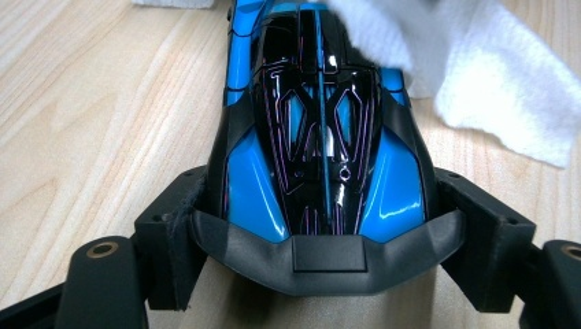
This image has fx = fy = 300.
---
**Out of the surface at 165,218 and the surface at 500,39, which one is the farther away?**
surface at 500,39

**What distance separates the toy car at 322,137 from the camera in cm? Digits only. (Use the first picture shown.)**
7.5

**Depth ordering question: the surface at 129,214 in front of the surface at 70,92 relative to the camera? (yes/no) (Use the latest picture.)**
Yes.

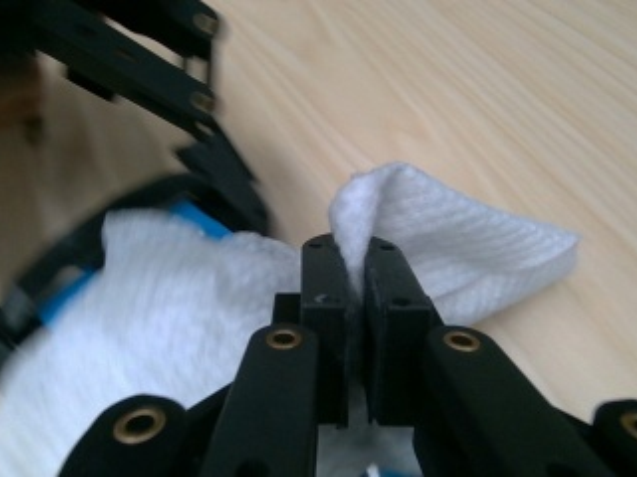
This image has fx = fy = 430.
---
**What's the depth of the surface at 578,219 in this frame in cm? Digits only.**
16.2

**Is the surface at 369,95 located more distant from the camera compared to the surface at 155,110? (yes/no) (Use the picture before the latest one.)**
No.

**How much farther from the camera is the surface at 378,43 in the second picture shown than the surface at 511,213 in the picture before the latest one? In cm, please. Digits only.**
15.2

